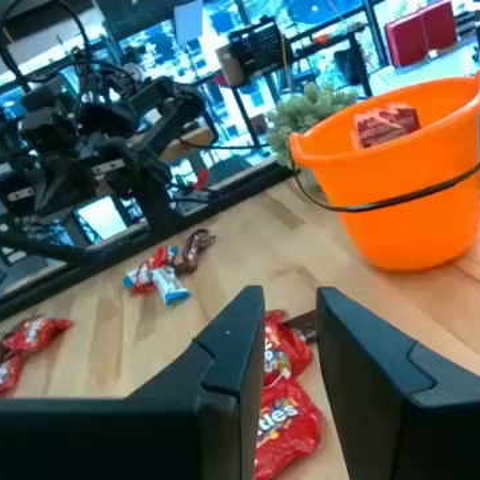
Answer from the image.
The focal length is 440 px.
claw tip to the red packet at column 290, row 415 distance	21 centimetres
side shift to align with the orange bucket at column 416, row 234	12 centimetres right
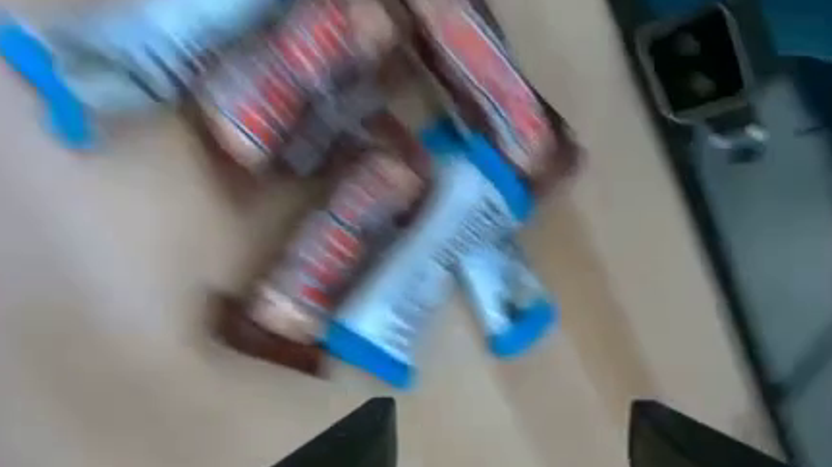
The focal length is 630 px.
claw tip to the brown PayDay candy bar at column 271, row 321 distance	11 centimetres
